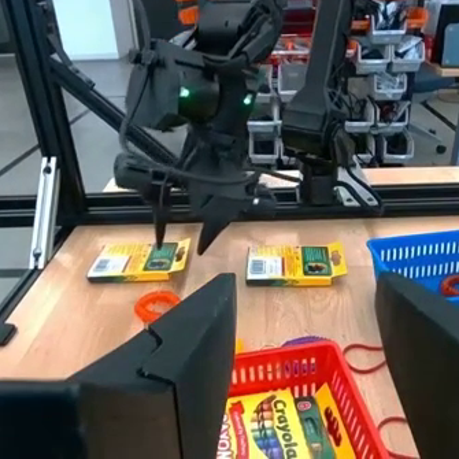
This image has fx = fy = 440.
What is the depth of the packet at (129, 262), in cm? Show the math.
Physical span ≈ 11.5 cm
Edges: (93, 264), (187, 259)
Span in the image = √((187 − 93)² + (264 − 259)²) = 94 px
Depth = focal length × physical span / span in the image = 440 × 11.5 / 94 = 53.8 cm
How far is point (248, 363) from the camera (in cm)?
34.6
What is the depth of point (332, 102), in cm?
58.2
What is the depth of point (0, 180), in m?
2.75
